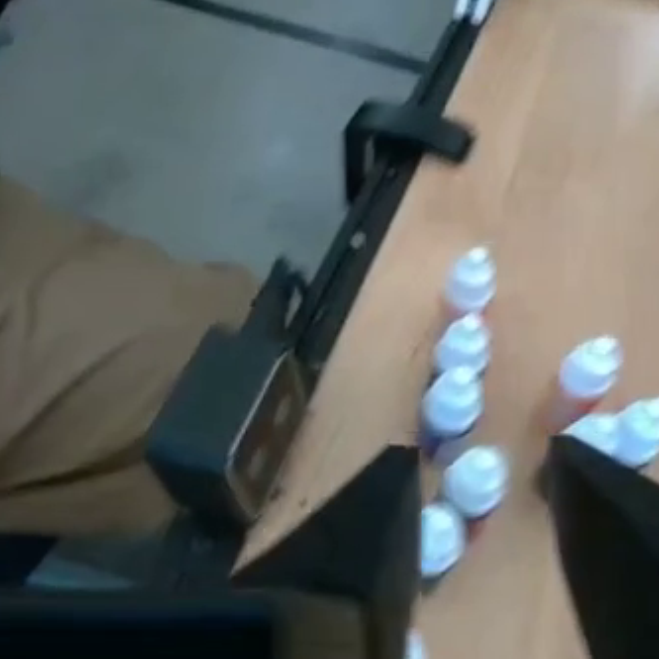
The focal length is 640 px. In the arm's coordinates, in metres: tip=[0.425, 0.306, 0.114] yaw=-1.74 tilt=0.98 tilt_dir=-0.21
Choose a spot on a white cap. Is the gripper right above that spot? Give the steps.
White cap: at (475, 475)
Going straight down, the gripper lands at: (435, 618)
Error right in the image ~ 0.009 m
Error up in the image ~ 0.032 m
Image right, in the arm's axes = (cos(yaw), sin(yaw)) = (cos(-1.74), sin(-1.74)) = (-0.168, -0.986)
Image up, in the arm's axes = (-sin(yaw), cos(yaw)) = (0.986, -0.168)
Move = error right * image right + error up * image up = 0.009 * (-0.168, -0.986) + 0.032 * (0.986, -0.168) = (0.030, -0.014) m
Target = tip + move = (0.425, 0.306) + (0.030, -0.014) = (0.455, 0.292) m
Distance to move = sqrt(0.030**2 + (-0.014)**2) = 0.033 m
Lined up (within 0.02 m)? 0.033 >= 0.02, so no
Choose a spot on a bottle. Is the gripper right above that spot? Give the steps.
Bottle: at (454, 394)
Going straight down, the gripper lands at: (435, 618)
Error right in the image ~ 0.003 m
Error up in the image ~ 0.056 m
Image right, in the arm's axes = (cos(yaw), sin(yaw)) = (cos(-1.74), sin(-1.74)) = (-0.168, -0.986)
Image up, in the arm's axes = (-sin(yaw), cos(yaw)) = (0.986, -0.168)
Move = error right * image right + error up * image up = 0.003 * (-0.168, -0.986) + 0.056 * (0.986, -0.168) = (0.055, -0.012) m
Target = tip + move = (0.425, 0.306) + (0.055, -0.012) = (0.480, 0.294) m
Distance to move = sqrt(0.055**2 + (-0.012)**2) = 0.056 m
Lined up (within 0.02 m)? 0.056 >= 0.02, so no
